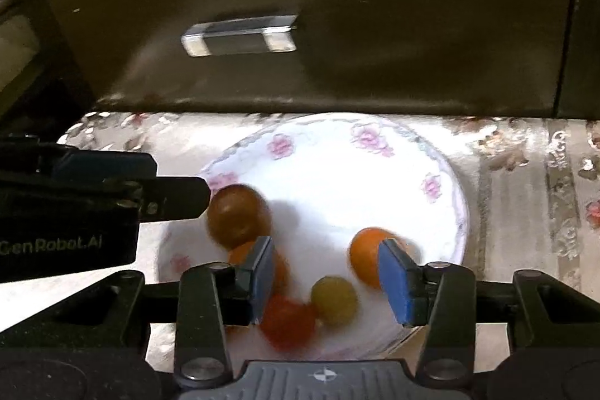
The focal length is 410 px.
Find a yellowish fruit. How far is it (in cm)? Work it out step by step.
Position in the image: (335, 299)
Edges: (322, 277), (348, 325)
Span in the image = √((348 − 322)² + (325 − 277)²) = 55 px
True span ≈ 2.7 cm
Depth = focal length × true span / span in the image = 410 × 2.7 / 55 = 20.1 cm
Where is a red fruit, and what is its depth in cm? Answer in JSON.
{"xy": [288, 322], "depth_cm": 17.9}
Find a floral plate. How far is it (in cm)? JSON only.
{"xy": [443, 195], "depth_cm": 21.9}
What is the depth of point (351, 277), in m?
0.22
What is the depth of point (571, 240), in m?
0.20
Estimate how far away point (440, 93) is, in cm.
27.9
